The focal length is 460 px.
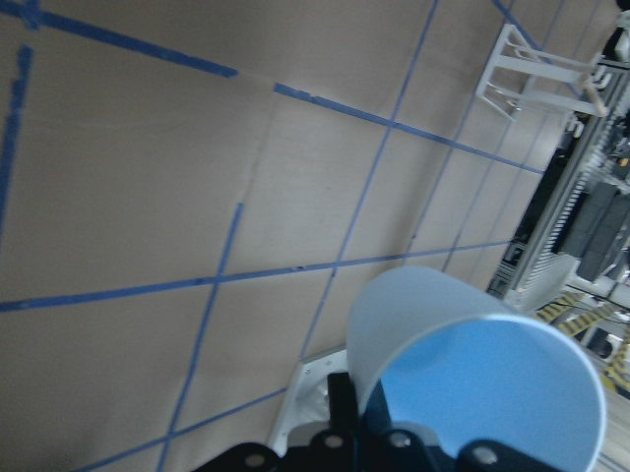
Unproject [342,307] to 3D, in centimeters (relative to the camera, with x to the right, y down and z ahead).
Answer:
(4.4, 12.6, 82.8)

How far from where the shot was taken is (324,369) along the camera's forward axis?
0.856 m

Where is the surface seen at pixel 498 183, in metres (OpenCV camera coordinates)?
(0.461, -0.139, 1.164)

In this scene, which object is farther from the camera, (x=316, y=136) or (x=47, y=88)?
(x=316, y=136)

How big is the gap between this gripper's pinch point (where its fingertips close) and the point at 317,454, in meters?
0.054

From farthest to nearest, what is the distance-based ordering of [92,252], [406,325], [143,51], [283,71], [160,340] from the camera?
[160,340], [283,71], [92,252], [143,51], [406,325]

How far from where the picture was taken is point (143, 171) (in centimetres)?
42.2

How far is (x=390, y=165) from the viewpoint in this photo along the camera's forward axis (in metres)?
0.739

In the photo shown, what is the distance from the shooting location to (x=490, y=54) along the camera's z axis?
0.830 metres

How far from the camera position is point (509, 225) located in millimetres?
1400

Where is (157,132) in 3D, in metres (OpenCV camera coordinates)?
(-0.145, -0.096, 0.416)

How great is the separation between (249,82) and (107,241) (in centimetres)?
21.0

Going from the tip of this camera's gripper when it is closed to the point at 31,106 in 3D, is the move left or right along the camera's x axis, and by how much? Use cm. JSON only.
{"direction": "left", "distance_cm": 22.2}

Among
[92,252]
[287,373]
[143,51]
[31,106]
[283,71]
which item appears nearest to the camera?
[31,106]

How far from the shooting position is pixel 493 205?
120.6 cm

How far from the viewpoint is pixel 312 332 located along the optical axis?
2.585 feet

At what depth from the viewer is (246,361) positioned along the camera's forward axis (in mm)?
678

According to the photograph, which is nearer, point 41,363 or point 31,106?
point 31,106

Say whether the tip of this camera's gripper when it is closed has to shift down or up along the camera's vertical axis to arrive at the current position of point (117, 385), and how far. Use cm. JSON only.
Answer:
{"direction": "down", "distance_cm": 10.9}

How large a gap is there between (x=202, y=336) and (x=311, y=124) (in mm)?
301

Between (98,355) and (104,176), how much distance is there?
197mm

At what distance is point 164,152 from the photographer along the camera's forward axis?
0.430 meters

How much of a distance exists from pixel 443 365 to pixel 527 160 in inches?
47.34

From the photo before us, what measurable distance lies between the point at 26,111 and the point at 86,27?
0.076m

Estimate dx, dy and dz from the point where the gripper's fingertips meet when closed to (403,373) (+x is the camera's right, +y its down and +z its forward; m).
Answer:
(0.025, 0.003, 0.042)

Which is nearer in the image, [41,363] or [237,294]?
[41,363]

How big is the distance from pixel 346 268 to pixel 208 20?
0.469 metres
